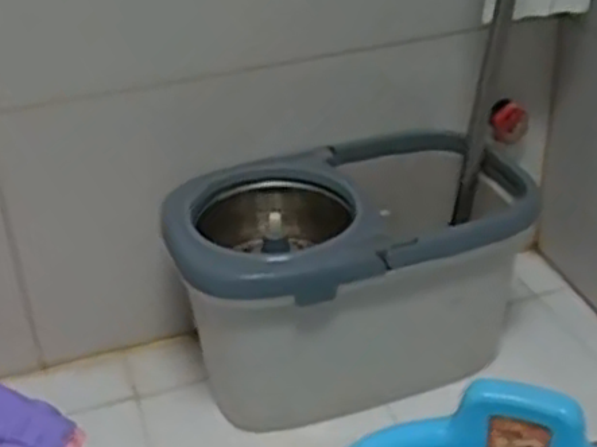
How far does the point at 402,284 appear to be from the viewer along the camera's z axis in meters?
0.99

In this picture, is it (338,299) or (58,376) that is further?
(58,376)

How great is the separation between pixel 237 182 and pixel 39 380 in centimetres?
38.9

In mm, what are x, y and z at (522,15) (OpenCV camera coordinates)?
(273, -254, 1099)

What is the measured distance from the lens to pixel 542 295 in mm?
1289

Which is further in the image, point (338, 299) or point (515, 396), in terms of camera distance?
point (338, 299)

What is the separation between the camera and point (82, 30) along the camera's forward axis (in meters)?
1.33

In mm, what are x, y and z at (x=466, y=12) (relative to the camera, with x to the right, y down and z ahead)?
(207, -260, 1107)

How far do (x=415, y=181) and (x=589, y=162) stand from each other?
23.7 cm

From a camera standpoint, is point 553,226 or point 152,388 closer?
point 152,388

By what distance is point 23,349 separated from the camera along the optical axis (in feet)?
3.82

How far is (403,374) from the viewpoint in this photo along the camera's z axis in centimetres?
113.7

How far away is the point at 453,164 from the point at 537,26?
0.20 metres

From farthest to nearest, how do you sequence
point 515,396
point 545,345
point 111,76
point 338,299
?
point 111,76, point 545,345, point 338,299, point 515,396

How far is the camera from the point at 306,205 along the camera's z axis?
1.10 m

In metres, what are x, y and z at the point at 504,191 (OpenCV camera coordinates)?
(0.265, -0.041, 1.156)

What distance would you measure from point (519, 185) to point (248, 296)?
0.38 meters

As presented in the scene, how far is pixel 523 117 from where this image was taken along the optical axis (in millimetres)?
1219

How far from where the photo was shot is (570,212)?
4.137ft

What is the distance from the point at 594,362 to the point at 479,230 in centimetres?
31.4

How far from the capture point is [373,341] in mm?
1070

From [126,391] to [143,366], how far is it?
0.140ft

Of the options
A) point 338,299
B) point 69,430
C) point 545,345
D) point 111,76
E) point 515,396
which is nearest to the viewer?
point 515,396
